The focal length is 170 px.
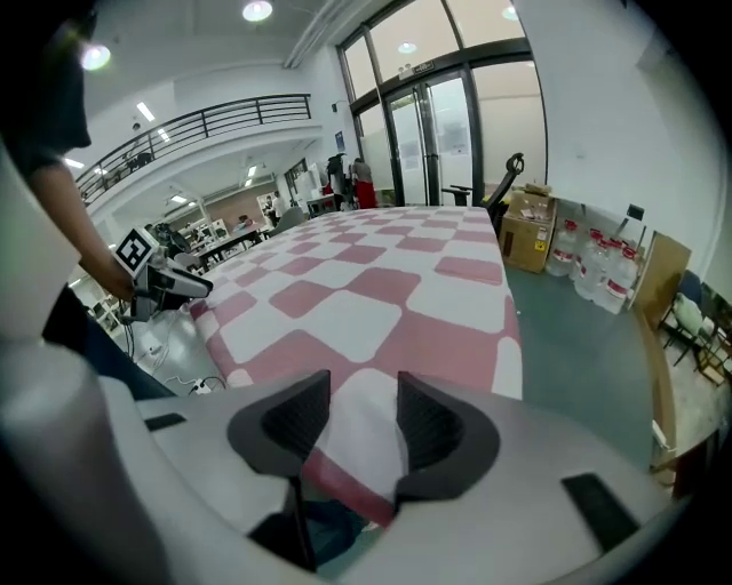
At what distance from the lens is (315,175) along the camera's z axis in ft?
13.285

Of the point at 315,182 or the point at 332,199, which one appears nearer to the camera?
the point at 332,199

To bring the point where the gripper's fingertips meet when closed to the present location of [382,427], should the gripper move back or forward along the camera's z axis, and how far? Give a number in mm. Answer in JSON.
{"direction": "back", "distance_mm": 27}

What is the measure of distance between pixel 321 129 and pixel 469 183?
147.72 inches

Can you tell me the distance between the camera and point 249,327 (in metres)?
0.173

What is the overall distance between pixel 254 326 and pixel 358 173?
11.315 ft

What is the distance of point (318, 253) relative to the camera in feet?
1.117

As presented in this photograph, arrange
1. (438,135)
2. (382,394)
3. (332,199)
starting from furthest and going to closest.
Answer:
1. (332,199)
2. (438,135)
3. (382,394)

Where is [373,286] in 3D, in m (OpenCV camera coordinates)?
(0.011, -0.002, 0.200)

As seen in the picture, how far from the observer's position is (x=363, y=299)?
0.597ft

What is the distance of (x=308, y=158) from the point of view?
14.501 feet

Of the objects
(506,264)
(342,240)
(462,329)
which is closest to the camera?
(462,329)

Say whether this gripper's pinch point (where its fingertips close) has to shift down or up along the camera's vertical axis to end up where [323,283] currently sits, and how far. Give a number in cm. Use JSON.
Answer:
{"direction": "up", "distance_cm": 5.9}

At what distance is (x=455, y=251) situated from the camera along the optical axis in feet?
0.799

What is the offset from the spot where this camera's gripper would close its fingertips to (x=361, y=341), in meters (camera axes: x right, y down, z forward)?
(0.005, -0.010, 0.031)

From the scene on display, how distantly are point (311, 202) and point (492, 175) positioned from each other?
3.370 metres

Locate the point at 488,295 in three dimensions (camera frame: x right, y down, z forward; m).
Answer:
(0.128, 0.007, 0.154)

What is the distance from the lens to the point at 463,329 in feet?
0.418

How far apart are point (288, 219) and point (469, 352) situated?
5.958ft

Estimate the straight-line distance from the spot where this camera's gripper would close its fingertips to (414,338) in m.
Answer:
0.053

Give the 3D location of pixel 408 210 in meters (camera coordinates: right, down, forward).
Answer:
(0.154, -0.266, 0.553)

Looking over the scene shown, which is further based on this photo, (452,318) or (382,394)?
(452,318)

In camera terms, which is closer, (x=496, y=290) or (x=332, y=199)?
(x=496, y=290)

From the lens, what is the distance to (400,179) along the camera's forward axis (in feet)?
9.976

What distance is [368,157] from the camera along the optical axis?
10.852 feet

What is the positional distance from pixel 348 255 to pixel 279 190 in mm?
7178

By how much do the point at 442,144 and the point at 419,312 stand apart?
325.0cm
